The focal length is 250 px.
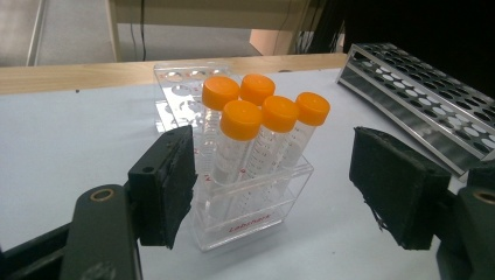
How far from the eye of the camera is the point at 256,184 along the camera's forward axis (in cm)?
15.7

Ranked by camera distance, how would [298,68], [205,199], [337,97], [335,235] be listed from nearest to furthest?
[205,199] → [335,235] → [337,97] → [298,68]

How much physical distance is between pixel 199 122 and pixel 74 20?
95.02 inches

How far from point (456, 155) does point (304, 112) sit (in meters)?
0.295

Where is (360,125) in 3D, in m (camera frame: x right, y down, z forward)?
(0.169, -0.020, 0.371)

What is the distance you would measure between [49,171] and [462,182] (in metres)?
0.452

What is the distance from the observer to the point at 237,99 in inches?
5.68

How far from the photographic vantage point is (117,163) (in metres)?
0.234

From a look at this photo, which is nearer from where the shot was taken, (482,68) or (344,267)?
(344,267)

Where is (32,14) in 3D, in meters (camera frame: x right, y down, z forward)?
(-1.609, -0.945, 1.901)

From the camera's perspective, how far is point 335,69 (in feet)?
1.654

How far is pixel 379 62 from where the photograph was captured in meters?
0.382

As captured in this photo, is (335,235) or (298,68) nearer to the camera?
(335,235)

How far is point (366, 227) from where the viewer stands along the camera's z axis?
0.782 feet

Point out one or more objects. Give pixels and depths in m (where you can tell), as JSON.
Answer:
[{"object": "clear rack", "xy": [251, 223]}, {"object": "tubes", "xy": [241, 121], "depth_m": 0.122}]

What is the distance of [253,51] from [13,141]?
7.027ft

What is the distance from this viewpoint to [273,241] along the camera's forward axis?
0.209 m

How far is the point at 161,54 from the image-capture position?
1.829 meters
